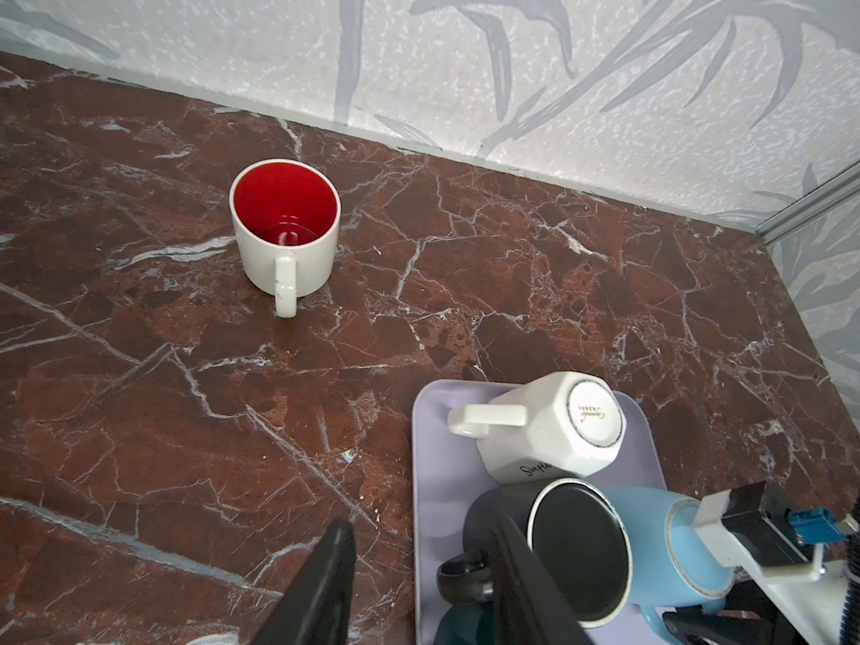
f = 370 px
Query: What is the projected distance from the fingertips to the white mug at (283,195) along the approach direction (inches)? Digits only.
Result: 11.5
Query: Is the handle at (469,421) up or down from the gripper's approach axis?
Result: down
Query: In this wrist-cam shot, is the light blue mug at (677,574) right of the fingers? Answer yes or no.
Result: yes
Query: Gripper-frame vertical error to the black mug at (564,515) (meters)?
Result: down: 0.128
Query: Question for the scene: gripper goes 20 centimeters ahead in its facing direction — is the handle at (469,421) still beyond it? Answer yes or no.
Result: no
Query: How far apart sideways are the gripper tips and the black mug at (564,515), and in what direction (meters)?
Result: right: 0.098
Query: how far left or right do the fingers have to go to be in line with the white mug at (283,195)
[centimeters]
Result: left: 12.2
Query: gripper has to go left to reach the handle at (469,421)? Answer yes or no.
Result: no
